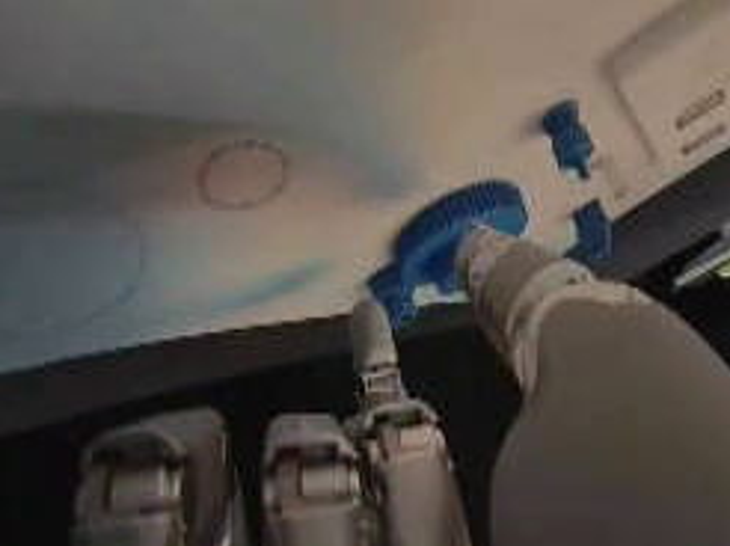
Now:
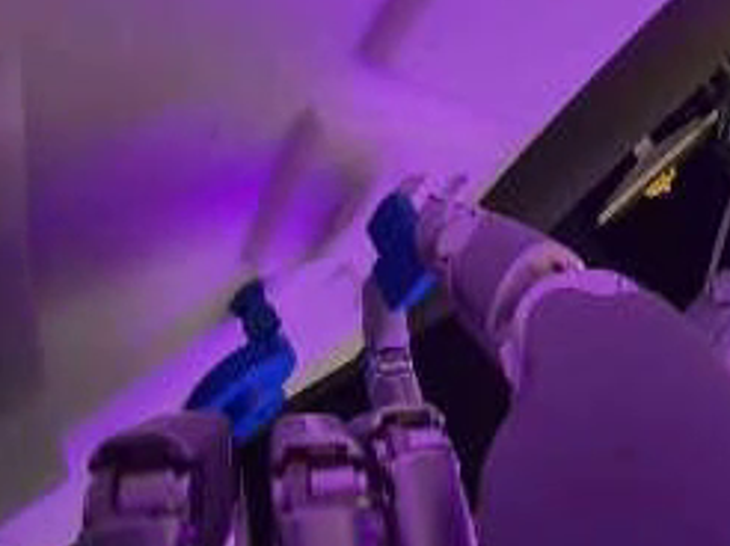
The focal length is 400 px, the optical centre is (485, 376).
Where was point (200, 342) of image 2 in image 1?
[496, 141]
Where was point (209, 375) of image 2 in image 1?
[460, 197]
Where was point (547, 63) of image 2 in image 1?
out of view
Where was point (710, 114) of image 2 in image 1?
out of view
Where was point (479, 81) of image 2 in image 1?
out of view
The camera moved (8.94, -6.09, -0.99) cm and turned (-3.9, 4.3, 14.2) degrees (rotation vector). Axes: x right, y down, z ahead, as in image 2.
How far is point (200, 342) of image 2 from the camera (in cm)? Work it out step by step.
Match in image 1: (496, 141)
Lens distortion: too large to triangulate
Depth ≈ 13.4 cm
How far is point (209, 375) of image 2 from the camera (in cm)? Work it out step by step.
Match in image 1: (460, 197)
Lens distortion: too large to triangulate
Depth ≈ 15.6 cm
